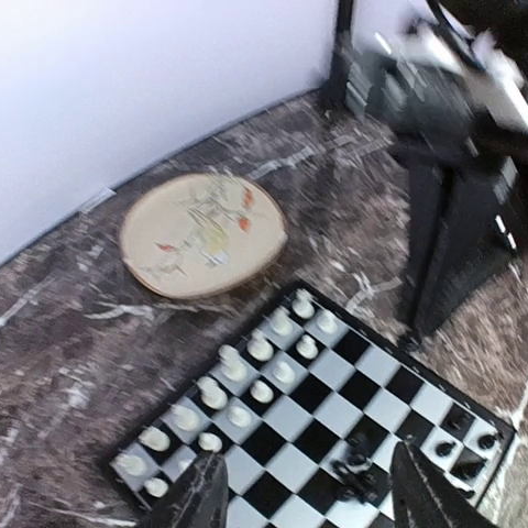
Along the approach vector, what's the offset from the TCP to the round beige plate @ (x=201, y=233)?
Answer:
around 36.2 centimeters
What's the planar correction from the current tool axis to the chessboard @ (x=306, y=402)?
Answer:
right 0.1 centimeters and down 15.5 centimeters
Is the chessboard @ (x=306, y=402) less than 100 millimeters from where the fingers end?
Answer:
no
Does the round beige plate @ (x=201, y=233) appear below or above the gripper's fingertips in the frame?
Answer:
above
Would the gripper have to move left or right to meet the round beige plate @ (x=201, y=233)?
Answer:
left
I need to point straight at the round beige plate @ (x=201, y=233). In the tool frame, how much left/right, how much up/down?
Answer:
left 12.5 centimeters and down 6.0 centimeters
